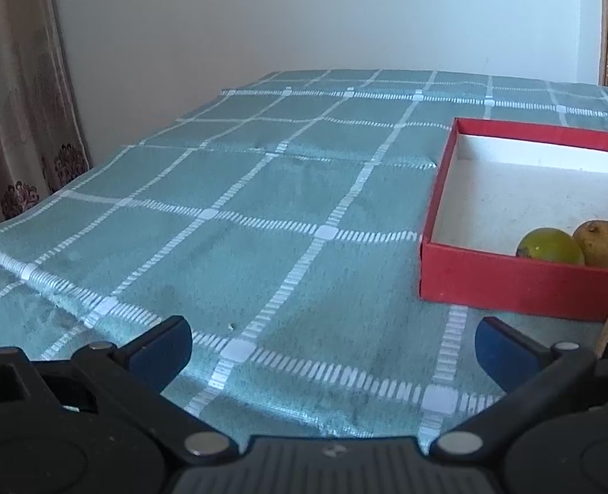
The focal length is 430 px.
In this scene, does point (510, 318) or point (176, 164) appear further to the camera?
point (176, 164)

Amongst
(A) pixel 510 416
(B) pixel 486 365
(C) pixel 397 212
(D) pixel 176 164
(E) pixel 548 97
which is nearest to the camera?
(A) pixel 510 416

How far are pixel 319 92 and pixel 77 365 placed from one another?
52.4 cm

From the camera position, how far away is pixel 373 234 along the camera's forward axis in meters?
0.259

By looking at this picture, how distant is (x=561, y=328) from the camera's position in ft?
0.565

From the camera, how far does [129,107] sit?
36.81 inches

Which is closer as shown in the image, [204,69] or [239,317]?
[239,317]

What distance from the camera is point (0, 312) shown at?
223 mm

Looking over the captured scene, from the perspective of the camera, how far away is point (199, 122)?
1.634ft

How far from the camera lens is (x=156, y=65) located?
87.5 centimetres

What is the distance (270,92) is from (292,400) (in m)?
0.501

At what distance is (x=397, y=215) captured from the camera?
275 millimetres

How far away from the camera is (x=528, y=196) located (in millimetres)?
268

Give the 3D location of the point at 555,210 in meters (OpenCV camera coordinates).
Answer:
(0.167, -0.022, 0.251)

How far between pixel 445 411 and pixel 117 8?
1010mm

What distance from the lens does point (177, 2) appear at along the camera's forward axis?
2.601 ft

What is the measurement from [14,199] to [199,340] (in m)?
0.895

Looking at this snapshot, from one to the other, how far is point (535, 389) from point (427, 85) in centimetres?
55.9

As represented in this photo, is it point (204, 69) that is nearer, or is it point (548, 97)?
point (548, 97)

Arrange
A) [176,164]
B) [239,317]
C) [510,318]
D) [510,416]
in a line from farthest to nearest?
[176,164] → [239,317] → [510,318] → [510,416]

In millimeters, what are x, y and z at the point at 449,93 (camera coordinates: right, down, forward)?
(180, -190, 492)

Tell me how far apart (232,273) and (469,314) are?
129mm

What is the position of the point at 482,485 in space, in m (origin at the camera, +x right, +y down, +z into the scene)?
(0.025, 0.035, 0.051)
